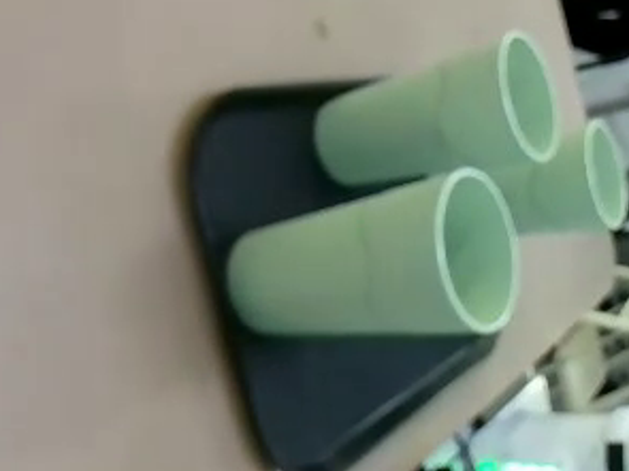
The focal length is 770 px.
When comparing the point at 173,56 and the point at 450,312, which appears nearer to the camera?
the point at 450,312

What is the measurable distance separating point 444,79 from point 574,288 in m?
0.537

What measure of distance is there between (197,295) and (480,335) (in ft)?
1.129

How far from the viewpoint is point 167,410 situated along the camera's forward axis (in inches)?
17.29

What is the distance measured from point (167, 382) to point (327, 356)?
14.4cm

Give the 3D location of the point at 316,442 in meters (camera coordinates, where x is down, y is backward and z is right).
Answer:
(0.144, -0.527, -0.001)

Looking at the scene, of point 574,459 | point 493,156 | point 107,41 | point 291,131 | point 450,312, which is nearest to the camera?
point 450,312

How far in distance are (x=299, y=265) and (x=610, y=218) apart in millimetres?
293

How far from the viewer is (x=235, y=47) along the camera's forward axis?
521mm

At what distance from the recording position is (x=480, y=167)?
506 mm

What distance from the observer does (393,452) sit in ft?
1.960

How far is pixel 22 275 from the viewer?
0.378 metres

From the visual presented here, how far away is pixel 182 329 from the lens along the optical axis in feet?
1.498

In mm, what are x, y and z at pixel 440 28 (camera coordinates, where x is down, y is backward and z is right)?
(-209, -752, 123)

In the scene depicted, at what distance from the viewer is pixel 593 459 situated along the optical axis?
0.923 meters

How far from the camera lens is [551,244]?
2.910 ft

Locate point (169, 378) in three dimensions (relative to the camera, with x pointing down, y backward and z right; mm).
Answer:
(83, -444, -86)

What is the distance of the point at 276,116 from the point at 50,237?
0.667 feet

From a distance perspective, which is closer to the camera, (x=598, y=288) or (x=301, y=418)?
(x=301, y=418)

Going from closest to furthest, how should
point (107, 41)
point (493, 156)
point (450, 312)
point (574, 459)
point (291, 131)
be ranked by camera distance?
point (450, 312)
point (107, 41)
point (493, 156)
point (291, 131)
point (574, 459)

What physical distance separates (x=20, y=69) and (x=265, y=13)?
215 mm

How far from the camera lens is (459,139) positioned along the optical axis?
491 millimetres

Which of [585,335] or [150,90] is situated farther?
[585,335]
